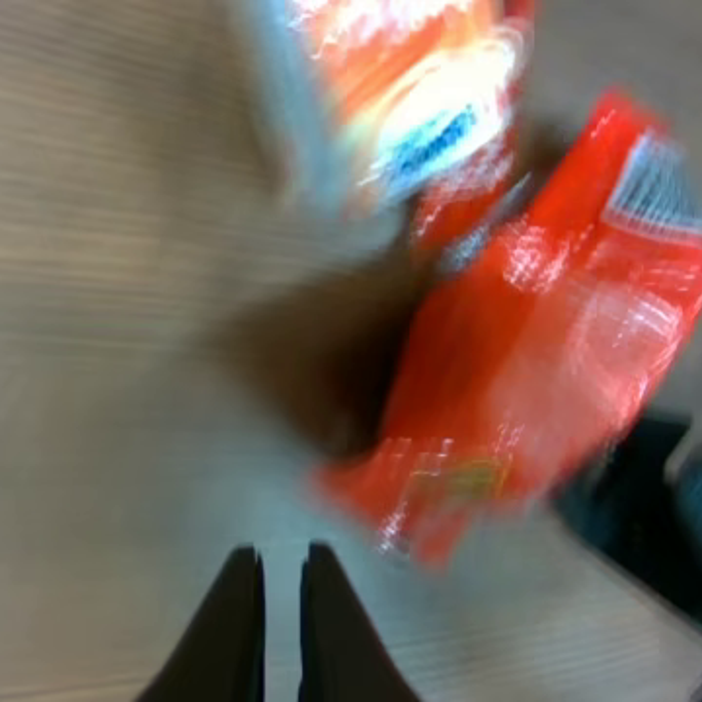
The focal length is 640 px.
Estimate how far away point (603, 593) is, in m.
0.34
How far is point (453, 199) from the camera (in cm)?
19.6
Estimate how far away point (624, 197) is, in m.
0.18
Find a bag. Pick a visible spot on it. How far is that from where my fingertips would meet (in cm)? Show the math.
Where the fingertips would meet: at (279, 576), depth ≈ 9.5 cm
Bag: at (550, 332), depth ≈ 16.5 cm
Ahead = object depth - fingertip depth = 16.5 - 9.5 = 7.0 cm
Right of the fingertips ≈ 7.0 cm
Down from the fingertips ≈ -3.9 cm
Distance = √(ahead² + right² + down²) = √(7.0² + 7.0² + (-3.9)²) = 10.6 cm
